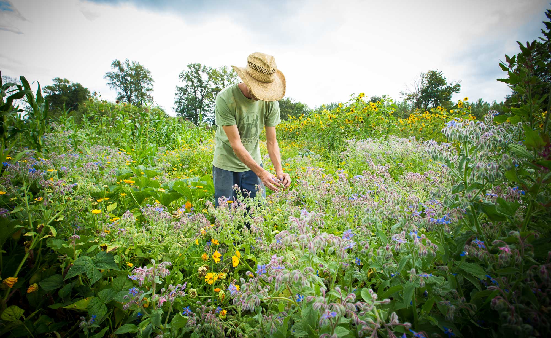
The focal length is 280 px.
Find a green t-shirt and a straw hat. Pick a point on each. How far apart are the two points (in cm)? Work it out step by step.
Green t-shirt: pixel (245, 124), depth ≈ 184.2 cm
Straw hat: pixel (262, 77), depth ≈ 163.0 cm
Difference across the image ≈ 26.9 cm
Depth difference = 184.2 - 163.0 = 21.2 cm
Total distance = √(difference across the image² + depth difference²) = √(26.9² + 21.2²) = 34.2 cm
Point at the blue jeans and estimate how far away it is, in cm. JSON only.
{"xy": [232, 179], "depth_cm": 190.9}
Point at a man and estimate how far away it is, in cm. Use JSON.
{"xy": [247, 129], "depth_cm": 187.4}
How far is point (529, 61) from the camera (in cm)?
99.8
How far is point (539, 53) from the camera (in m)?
1.01
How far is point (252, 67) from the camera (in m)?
1.61
